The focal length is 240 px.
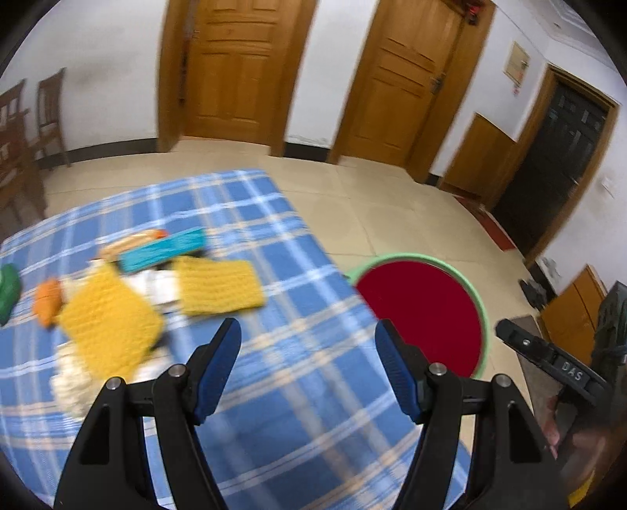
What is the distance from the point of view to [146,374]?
13.1cm

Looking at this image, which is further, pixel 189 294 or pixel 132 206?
pixel 132 206

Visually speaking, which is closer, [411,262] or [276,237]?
[276,237]

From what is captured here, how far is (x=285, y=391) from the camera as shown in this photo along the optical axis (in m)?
0.177

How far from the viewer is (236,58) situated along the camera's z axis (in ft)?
4.098

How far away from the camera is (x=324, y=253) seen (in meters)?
0.295

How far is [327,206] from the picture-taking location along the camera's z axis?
54.17 inches

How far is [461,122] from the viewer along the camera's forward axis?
5.084ft

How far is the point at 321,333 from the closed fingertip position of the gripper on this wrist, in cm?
9.8

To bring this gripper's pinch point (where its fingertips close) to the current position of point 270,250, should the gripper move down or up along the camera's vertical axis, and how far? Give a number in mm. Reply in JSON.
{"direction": "up", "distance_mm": 45}

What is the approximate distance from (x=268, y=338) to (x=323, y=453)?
11.3 cm

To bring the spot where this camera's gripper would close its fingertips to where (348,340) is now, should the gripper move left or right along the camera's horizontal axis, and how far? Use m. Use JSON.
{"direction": "right", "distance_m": 0.037}

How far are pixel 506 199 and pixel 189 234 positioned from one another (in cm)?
296.1

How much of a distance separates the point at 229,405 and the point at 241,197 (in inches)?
10.90

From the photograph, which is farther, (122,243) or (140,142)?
(140,142)

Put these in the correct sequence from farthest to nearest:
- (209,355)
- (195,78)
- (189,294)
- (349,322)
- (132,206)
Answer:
(195,78) > (132,206) > (349,322) > (189,294) > (209,355)

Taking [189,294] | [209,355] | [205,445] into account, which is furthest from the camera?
[189,294]

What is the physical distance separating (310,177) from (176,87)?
50.46 inches

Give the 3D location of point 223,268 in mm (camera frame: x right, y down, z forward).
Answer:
(-85, 8, 224)

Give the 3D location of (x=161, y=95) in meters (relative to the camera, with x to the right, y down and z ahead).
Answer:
(-1.036, -1.135, 1.134)

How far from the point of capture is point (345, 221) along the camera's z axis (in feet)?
4.334

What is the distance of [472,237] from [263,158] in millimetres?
1744

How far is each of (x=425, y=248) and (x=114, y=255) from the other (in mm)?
1456

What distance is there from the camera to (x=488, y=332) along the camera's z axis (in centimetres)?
27.9

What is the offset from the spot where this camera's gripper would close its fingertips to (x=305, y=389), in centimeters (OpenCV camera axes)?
(-0.5, 7.4, 5.1)

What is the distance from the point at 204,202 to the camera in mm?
314

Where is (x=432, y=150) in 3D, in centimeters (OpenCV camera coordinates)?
(108.9, -98.0, 181.1)
